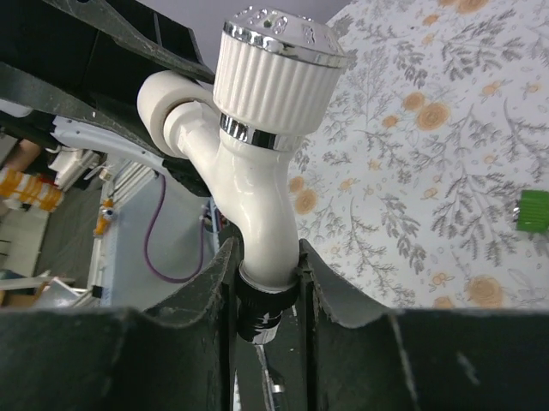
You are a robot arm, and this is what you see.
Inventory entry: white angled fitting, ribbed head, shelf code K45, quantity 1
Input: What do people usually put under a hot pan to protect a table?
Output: A trivet
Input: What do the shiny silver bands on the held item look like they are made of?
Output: Metal or chrome-plated plastic
Input: How far do the fingertips need to slide left or right to match up with the point near <533, 210>? A rough figure will do. Tell me briefly.
Output: 9 inches right, more or less.
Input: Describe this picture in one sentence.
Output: A black gripper holds a curved white fitting with a ribbed head and shiny silver bands above a surface covered in a floral pattern, with a cluttered area off to the left.
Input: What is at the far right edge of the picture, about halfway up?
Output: It is a green object, only partly in view.
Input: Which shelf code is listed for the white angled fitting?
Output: The listed shelf code is K45.
